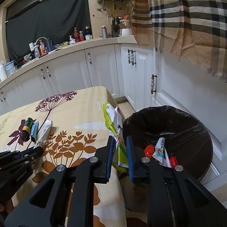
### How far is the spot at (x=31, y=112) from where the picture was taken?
30.4 cm

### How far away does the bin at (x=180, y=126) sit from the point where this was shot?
31.9 cm

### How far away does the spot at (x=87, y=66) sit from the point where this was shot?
97.9 cm

